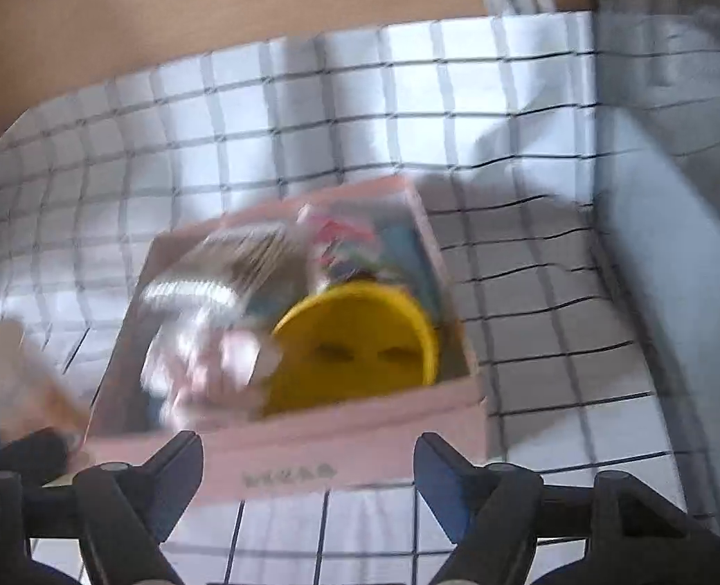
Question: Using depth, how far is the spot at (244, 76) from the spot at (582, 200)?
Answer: 10.3 in

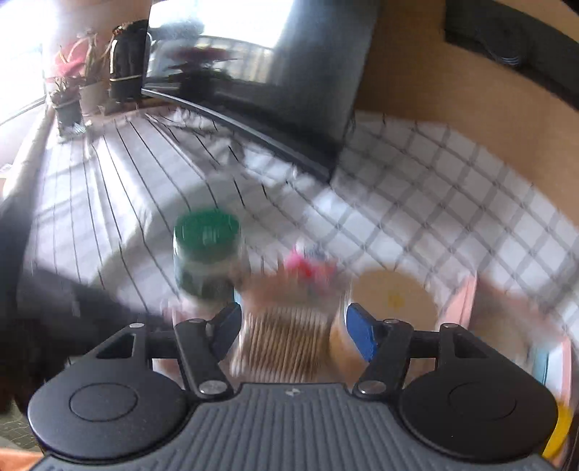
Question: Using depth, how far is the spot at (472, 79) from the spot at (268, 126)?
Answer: 11.3 in

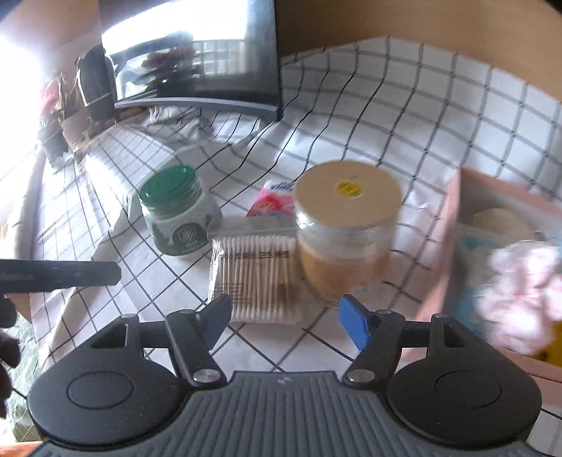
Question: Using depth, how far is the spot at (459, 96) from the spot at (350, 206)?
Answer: 9.2 in

